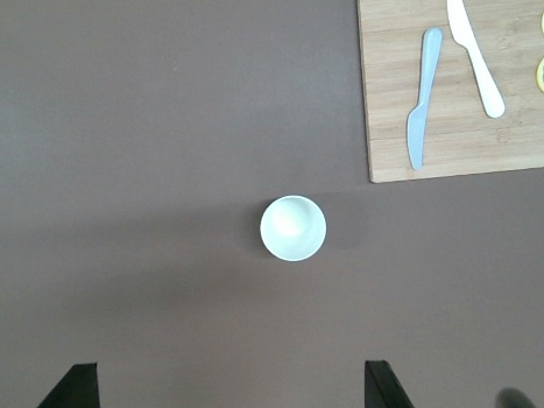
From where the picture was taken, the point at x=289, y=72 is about 58 cm away.
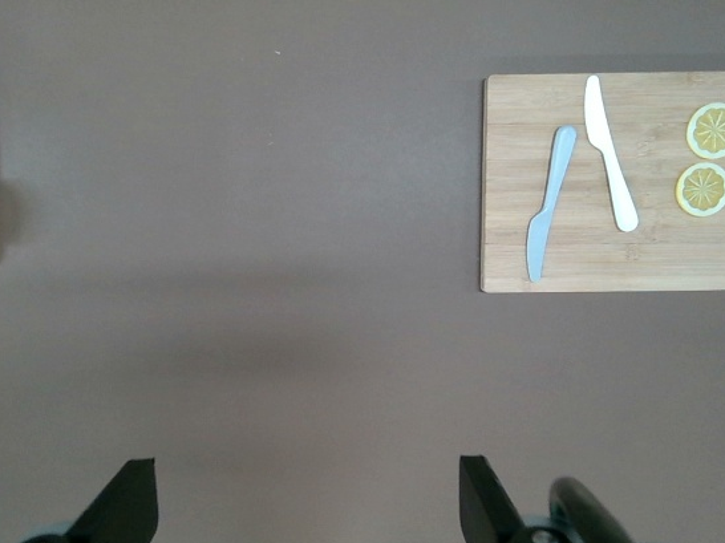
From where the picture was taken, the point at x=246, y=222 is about 59 cm away.
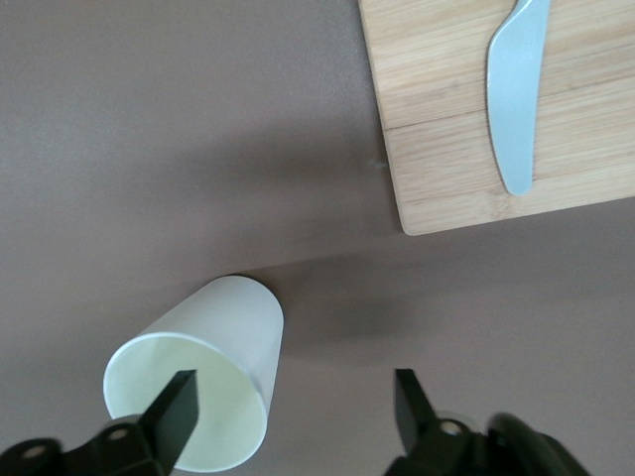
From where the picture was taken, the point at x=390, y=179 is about 21 cm away.
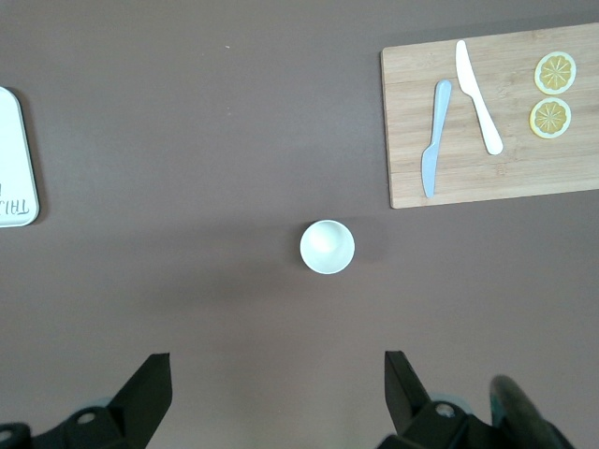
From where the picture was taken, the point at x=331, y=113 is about 56 cm away.
